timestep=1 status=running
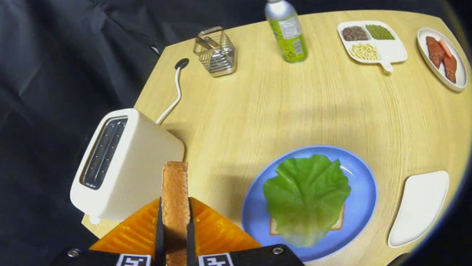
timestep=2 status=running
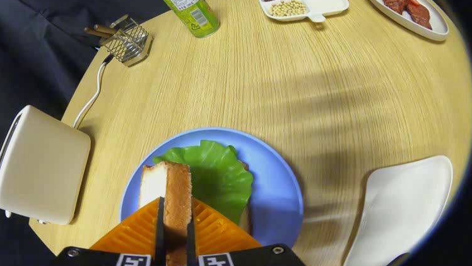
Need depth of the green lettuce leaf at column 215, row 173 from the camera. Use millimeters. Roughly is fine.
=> That's 215 millimetres.
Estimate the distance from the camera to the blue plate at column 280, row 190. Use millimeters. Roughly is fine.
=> Somewhere near 185 millimetres.
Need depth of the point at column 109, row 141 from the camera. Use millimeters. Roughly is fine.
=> It's about 337 millimetres away.
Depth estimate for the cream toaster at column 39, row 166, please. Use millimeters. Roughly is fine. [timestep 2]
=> 215 millimetres.
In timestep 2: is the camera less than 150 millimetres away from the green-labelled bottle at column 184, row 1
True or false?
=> false
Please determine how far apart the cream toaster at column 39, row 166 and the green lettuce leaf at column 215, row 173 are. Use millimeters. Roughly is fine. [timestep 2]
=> roughly 284 millimetres
